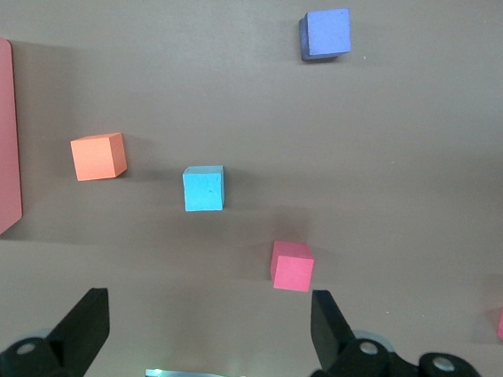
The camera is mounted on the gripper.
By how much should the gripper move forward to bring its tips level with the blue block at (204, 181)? 0.358 meters
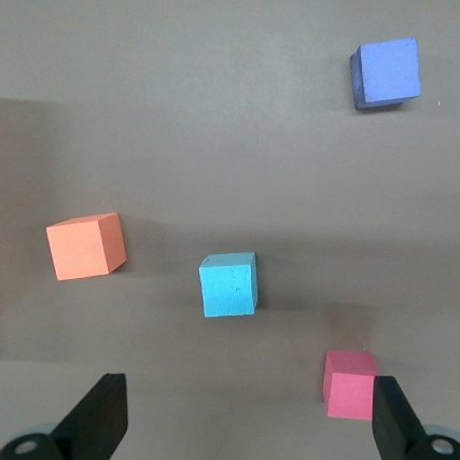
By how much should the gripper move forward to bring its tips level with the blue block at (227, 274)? 0.303 meters
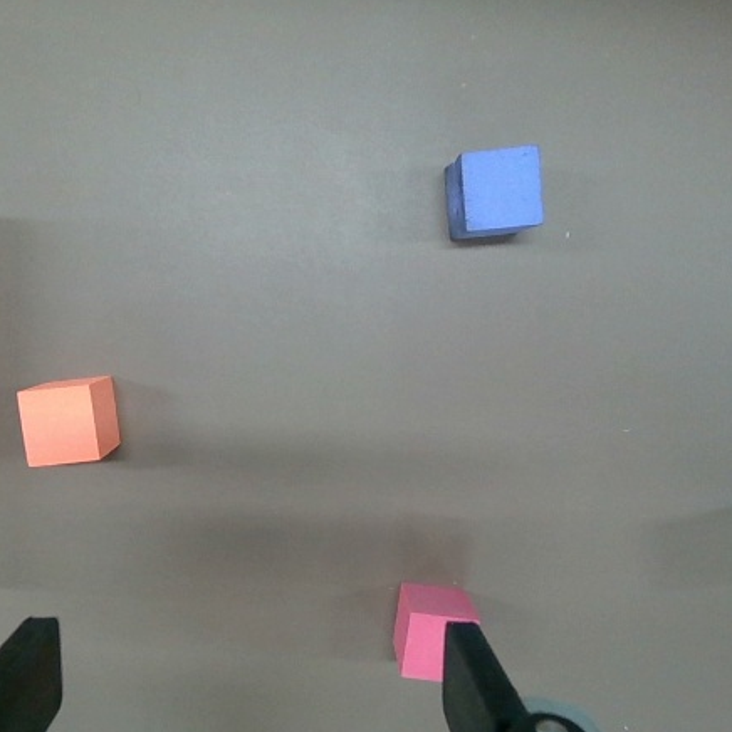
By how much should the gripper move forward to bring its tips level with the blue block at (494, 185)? 0.342 meters
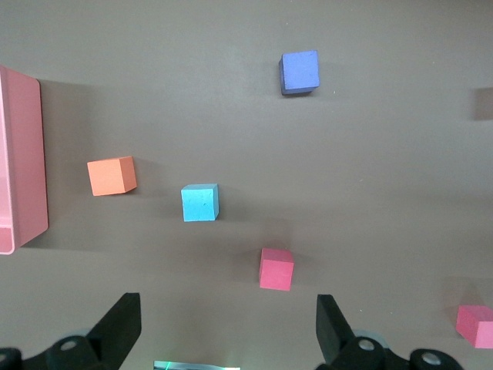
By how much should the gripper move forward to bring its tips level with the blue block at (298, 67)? 0.359 meters
